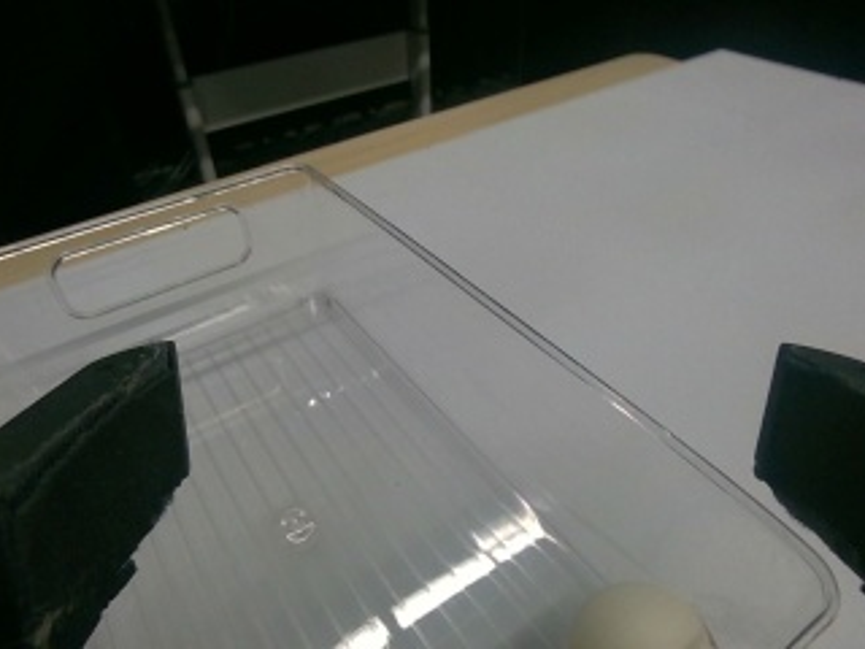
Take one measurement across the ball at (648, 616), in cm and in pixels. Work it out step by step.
Actual size ~ 3.2 cm
Endpoints: (577, 616), (701, 616)
Size in the image = 701 - 577 = 124 px
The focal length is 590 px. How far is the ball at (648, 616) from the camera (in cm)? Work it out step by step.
Distance from the camera = focal length * actual size / size in the image = 590 * 3.2 / 124 = 15.2 cm
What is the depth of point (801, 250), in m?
0.350
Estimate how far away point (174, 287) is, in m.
0.309
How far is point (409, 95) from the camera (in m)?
2.055
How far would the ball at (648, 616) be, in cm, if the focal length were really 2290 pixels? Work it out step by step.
Distance from the camera = focal length * actual size / size in the image = 2290 * 3.2 / 124 = 59.1 cm
